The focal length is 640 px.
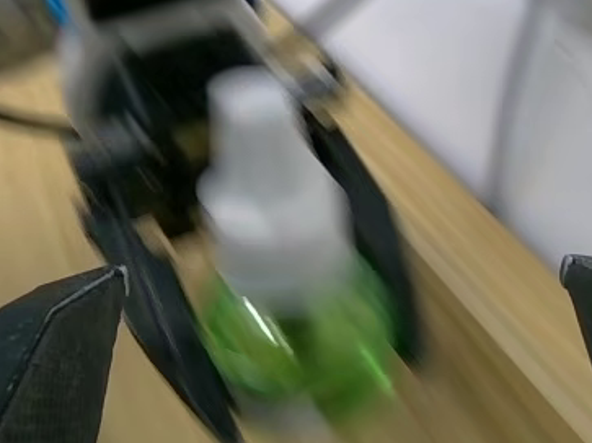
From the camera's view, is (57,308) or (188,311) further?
(188,311)

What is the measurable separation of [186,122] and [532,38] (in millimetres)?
240

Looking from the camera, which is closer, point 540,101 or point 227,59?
point 227,59

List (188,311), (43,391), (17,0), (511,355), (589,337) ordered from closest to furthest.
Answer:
(43,391) → (589,337) → (188,311) → (17,0) → (511,355)

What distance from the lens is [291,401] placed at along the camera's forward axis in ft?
0.440

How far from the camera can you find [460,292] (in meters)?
0.335

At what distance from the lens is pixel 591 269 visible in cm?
9.7

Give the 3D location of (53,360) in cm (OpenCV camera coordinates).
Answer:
(-2.9, 1.6, 7.5)

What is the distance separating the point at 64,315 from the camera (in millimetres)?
80

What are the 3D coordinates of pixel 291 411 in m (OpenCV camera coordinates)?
(-0.001, 0.040, 0.135)

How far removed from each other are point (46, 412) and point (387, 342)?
0.277 ft

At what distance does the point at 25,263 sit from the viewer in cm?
36.7

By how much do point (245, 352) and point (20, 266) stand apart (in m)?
0.276

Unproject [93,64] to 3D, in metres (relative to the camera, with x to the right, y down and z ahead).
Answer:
(-0.051, -0.040, 0.160)

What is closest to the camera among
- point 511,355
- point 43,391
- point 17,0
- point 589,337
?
point 43,391

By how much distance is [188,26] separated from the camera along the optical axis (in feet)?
0.531

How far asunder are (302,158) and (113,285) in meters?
0.042

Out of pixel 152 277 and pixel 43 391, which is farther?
pixel 152 277

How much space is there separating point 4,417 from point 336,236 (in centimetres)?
7.7

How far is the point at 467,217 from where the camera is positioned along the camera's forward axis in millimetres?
368

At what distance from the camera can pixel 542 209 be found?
376 millimetres

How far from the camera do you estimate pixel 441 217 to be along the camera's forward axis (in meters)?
0.369
